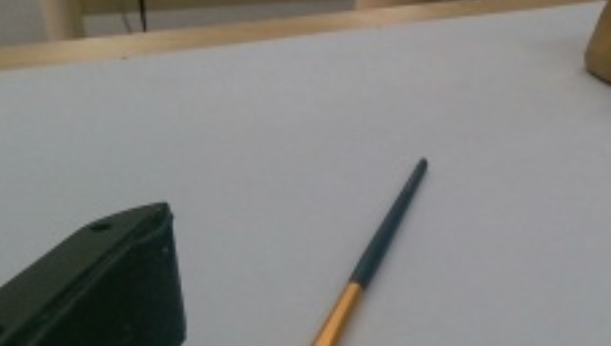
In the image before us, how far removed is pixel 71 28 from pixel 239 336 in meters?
1.546

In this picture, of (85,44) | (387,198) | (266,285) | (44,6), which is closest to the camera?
(266,285)

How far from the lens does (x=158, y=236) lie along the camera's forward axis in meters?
0.089

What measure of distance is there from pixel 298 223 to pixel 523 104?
0.201 m

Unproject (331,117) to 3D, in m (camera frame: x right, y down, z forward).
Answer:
(0.016, -0.032, 0.346)

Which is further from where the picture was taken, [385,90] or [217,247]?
[385,90]

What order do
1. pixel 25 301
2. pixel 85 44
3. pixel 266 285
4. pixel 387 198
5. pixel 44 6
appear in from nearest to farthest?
pixel 25 301 → pixel 266 285 → pixel 387 198 → pixel 85 44 → pixel 44 6

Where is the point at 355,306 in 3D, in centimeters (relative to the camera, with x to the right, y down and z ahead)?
(1.9, 4.9, 21.4)

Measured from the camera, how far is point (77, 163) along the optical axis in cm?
29.4

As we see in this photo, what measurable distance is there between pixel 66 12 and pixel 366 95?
4.636 feet

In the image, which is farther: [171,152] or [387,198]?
[171,152]

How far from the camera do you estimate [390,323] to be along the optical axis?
207 millimetres

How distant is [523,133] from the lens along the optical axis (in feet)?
1.112

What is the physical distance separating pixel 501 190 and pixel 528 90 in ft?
0.466

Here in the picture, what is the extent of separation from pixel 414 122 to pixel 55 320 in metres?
0.296

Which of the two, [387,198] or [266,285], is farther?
[387,198]

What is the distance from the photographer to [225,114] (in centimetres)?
34.3

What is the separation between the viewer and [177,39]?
0.492 meters

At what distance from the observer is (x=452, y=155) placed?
1.032ft

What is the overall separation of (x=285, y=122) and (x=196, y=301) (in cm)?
14.4

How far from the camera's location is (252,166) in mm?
297

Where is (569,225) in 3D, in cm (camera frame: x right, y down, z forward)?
(12.3, 2.4, 25.9)

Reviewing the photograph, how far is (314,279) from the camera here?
22.6 cm
